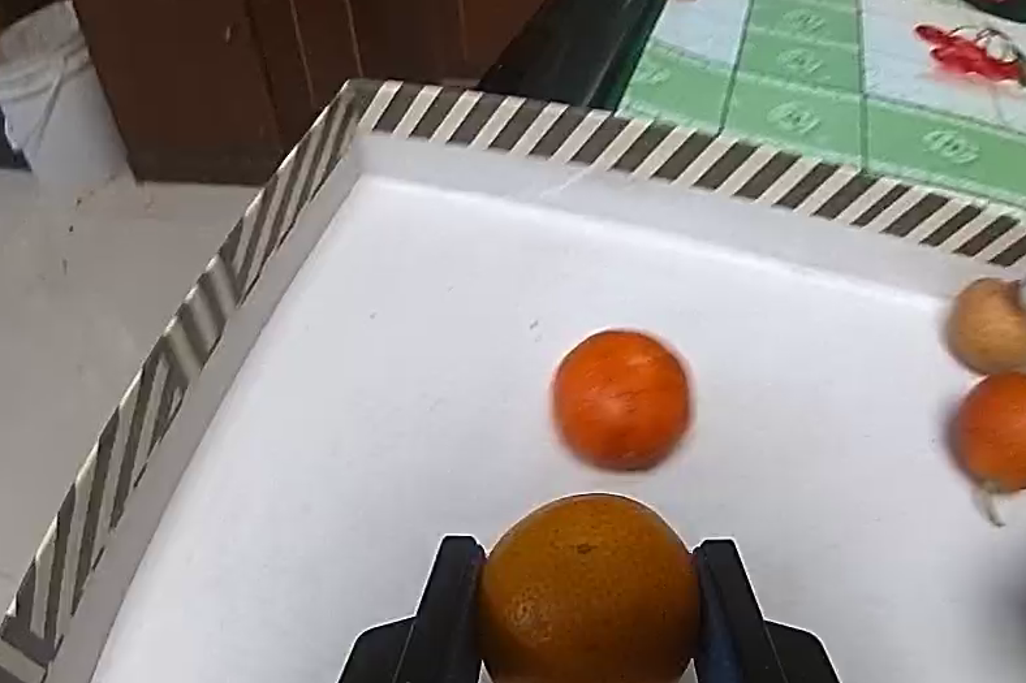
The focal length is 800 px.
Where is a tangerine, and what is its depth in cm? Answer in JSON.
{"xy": [624, 397], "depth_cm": 17.7}
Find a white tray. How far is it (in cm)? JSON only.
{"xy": [491, 137], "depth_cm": 23.3}
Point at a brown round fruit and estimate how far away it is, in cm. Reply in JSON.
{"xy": [992, 319], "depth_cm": 20.8}
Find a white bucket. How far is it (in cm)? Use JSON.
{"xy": [48, 85], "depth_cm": 129.2}
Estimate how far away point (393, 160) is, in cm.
24.4
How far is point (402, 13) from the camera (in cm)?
130.7
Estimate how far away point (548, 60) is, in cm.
32.5
